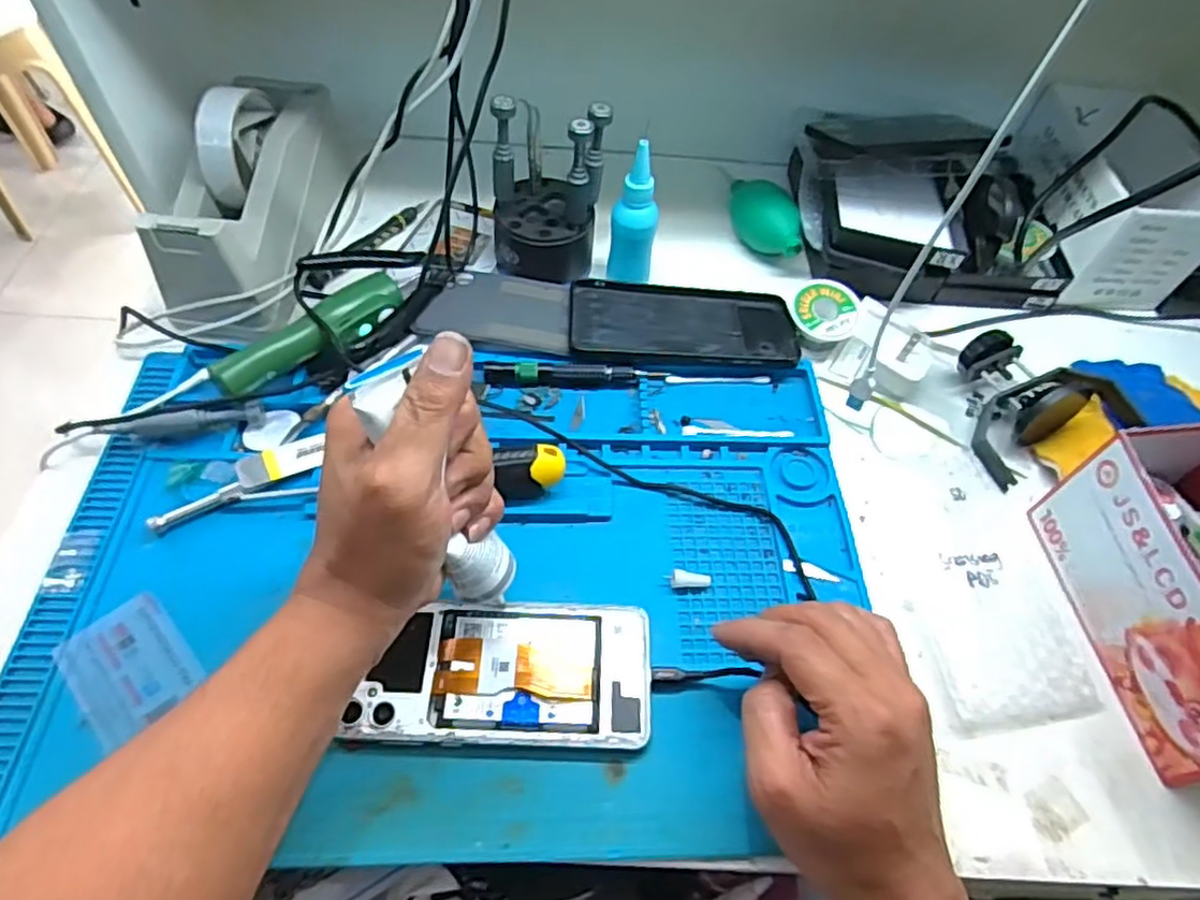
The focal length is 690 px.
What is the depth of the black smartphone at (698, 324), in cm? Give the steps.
Edges: (568, 318), (799, 336)
Actual size parallel to the image plane ~ 17.5 cm
Apparent size = sqrt((799 - 568)**2 + (336 - 318)**2) = 232 px
Distance = focal length * actual size / apparent size = 690 * 17.5 / 232 = 52.0 cm
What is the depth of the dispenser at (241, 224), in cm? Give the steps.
Edges: (283, 82), (183, 329)
Actual size parallel to the image plane ~ 19.7 cm
Apparent size = sqrt((283 - 183)**2 + (329 - 82)**2) = 266 px
Distance = focal length * actual size / apparent size = 690 * 19.7 / 266 = 51.1 cm
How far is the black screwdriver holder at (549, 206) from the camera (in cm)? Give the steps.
Edges: (531, 104), (519, 277)
Actual size parallel to the image plane ~ 12.7 cm
Apparent size = sqrt((531 - 519)**2 + (277 - 104)**2) = 173 px
Distance = focal length * actual size / apparent size = 690 * 12.7 / 173 = 50.7 cm
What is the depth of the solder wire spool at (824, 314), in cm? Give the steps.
Edges: (823, 279), (823, 349)
Actual size parallel to the image plane ~ 5.3 cm
Apparent size = 349 - 279 = 70 px
Distance = focal length * actual size / apparent size = 690 * 5.3 / 70 = 52.2 cm
